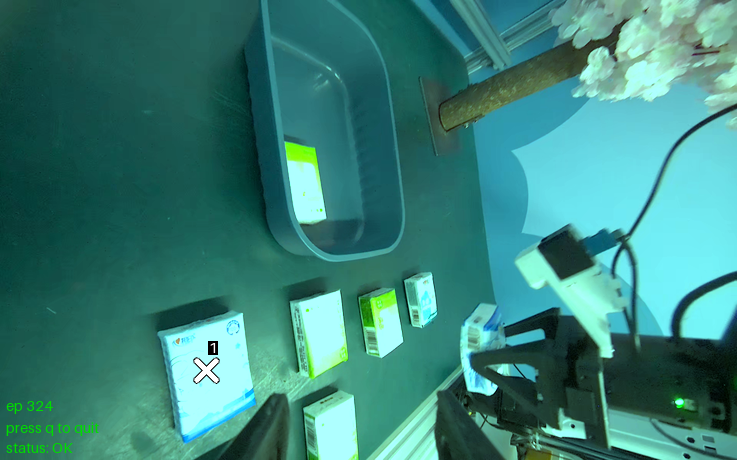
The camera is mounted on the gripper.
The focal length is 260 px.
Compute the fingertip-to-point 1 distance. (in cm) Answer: ~14.8 centimeters
